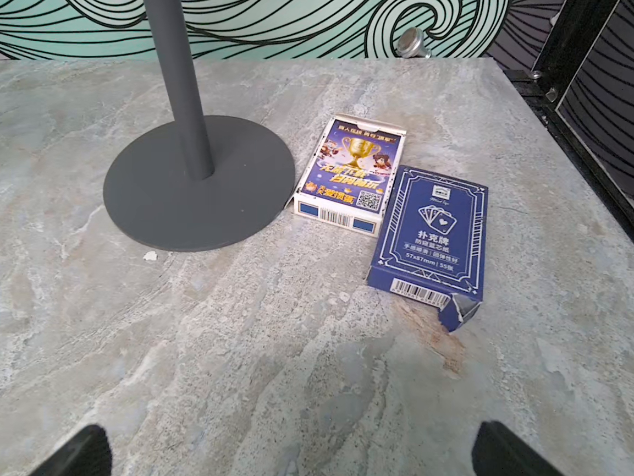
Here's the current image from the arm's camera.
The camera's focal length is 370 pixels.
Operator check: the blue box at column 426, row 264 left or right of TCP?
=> Right
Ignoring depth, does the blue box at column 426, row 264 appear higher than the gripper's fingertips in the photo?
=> Yes
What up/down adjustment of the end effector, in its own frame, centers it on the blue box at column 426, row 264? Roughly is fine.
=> Down 2 centimetres
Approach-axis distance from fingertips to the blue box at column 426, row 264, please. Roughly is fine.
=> 12 centimetres
